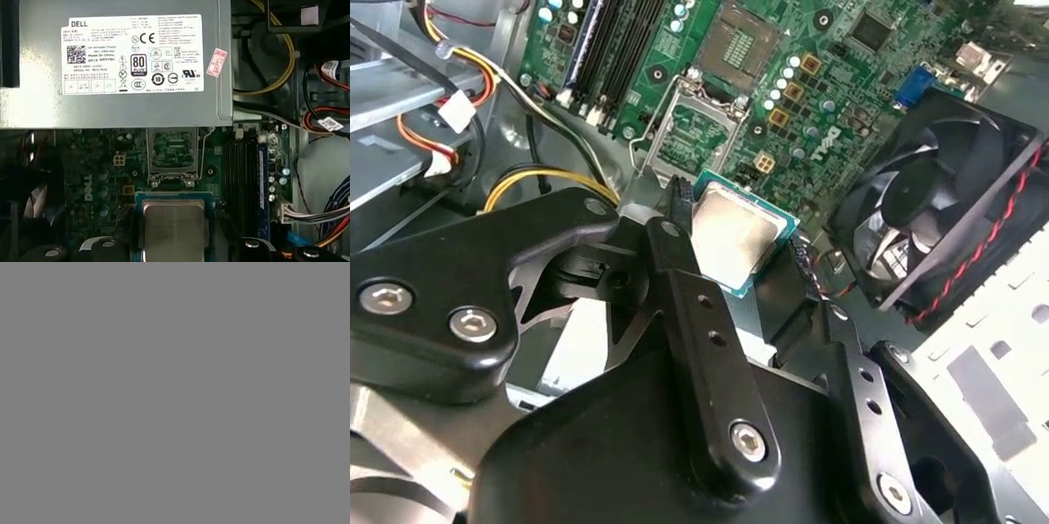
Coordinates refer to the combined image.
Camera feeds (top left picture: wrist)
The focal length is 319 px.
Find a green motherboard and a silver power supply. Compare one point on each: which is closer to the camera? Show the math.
Green motherboard: pixel (100, 178), depth ≈ 30.8 cm
Silver power supply: pixel (123, 55), depth ≈ 17.5 cm
Depths: 17.5 < 30.8
Closer to the camera: silver power supply
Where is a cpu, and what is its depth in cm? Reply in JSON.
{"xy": [173, 232], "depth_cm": 15.1}
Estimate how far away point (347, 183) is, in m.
0.265
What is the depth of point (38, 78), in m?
0.175
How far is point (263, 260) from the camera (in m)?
0.103
